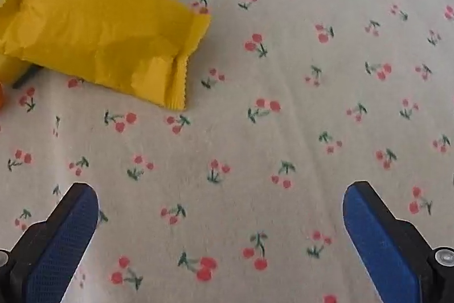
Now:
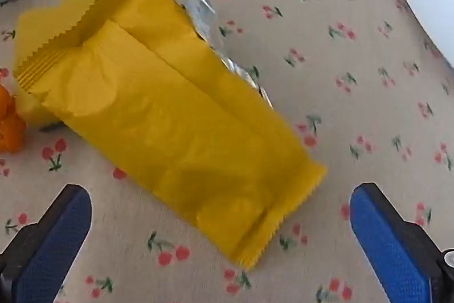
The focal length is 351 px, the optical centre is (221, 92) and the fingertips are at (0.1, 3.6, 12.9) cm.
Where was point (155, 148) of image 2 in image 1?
[81, 41]
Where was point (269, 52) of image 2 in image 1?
out of view
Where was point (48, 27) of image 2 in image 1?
out of view
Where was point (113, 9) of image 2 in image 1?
out of view
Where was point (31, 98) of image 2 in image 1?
out of view
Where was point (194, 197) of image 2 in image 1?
[122, 68]
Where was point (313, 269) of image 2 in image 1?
[236, 95]
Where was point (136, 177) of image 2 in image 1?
[81, 74]
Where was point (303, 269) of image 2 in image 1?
[228, 97]
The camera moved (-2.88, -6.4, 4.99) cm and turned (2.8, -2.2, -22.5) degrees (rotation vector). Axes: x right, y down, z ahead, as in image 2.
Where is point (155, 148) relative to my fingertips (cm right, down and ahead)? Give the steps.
Match in image 1: (81, 41)
Lens distortion: large, but it mostly cancels out here
Corrected for the turn = (81, 41) rotated by (-2.8, 2.2, 22.5) degrees = (123, 13)
Parallax in y = 13 - 148 = -135 px
Pixels from centre = 13 - 92 = -79 px
Depth = (focal length * move down - pixels from centre * move ahead) / parallax = (351 * (-6.4) - (-79) * 4.99) / (-135) = (-2246.4 - (-394.21)) / (-135) = -1852.19 / (-135) = 13.7 cm
Right of the camera = (x - centre x) * depth / focal length = (155 - 221) * 13.7 / 351 = -2.6 cm
Down from the camera = (y - centre y) * depth / focal length = (148 - 92) * 13.7 / 351 = 2.2 cm
Offset = (right, down, depth) - fingertips = (-2.6, 2.2, 13.7) - (0.1, 3.6, 12.9) = (-2.7, -1.4, 0.8) cm
Between the fingers? maybe
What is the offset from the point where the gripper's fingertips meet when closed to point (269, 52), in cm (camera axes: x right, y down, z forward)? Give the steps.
Match in image 1: out of view, so can't triangulate
Estimated depth ~ 19.4 cm
Right of the camera = (x - centre x) * depth / focal length = (269 - 221) * 19.4 / 351 = 2.7 cm
Down from the camera = (y - centre y) * depth / focal length = (52 - 92) * 19.4 / 351 = -2.2 cm
Offset = (right, down, depth) - fingertips = (2.7, -2.2, 19.4) - (0.1, 3.6, 12.9) = (2.6, -5.8, 6.5) cm
Between the fingers? no
